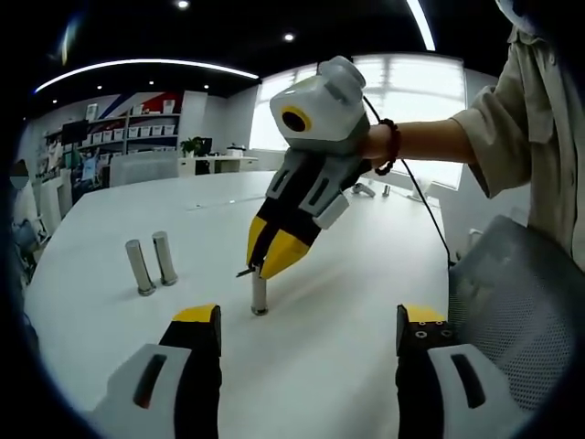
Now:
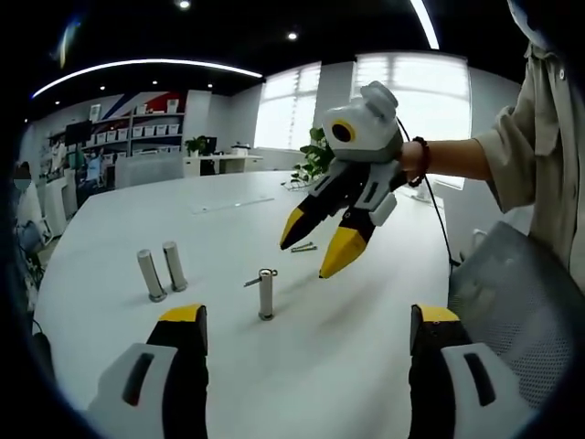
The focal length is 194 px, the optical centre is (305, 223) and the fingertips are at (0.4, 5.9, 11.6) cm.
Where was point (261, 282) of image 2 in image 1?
[254, 273]
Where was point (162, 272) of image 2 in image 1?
[151, 264]
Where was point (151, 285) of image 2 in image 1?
[140, 278]
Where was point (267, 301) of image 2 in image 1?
[260, 295]
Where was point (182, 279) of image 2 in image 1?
[172, 272]
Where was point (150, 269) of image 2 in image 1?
[139, 261]
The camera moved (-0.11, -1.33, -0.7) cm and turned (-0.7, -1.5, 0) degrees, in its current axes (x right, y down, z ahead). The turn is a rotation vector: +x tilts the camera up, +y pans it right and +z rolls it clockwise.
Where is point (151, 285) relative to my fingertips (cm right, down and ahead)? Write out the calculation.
Match in image 1: (140, 278)
Lens distortion: too large to triangulate
Depth ≈ 17.0 cm
Right of the camera ≈ -18.8 cm
Down from the camera ≈ 7.6 cm
Offset = (right, down, depth) − fingertips = (-18.8, 7.6, 17.0) − (0.4, 5.9, 11.6) = (-19.2, 1.7, 5.4) cm
If I closed now, would that point be between the fingertips? no
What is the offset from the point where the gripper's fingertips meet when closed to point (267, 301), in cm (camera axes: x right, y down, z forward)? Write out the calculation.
Match in image 1: (260, 295)
Lens distortion: too large to triangulate
Depth ≈ 18.8 cm
Right of the camera ≈ -4.0 cm
Down from the camera ≈ 8.2 cm
Offset = (right, down, depth) − fingertips = (-4.0, 8.2, 18.8) − (0.4, 5.9, 11.6) = (-4.4, 2.3, 7.2) cm
If I closed now, would that point be between the fingertips? no
